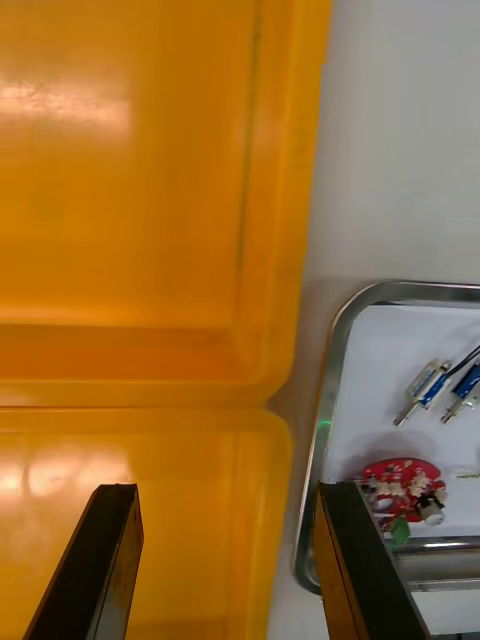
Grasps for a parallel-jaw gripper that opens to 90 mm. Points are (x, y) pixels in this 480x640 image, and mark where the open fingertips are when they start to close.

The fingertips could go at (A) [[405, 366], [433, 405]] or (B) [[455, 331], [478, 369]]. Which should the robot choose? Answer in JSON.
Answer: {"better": "A", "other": "misses"}

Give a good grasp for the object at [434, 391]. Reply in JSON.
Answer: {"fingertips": [[399, 363], [433, 413]]}

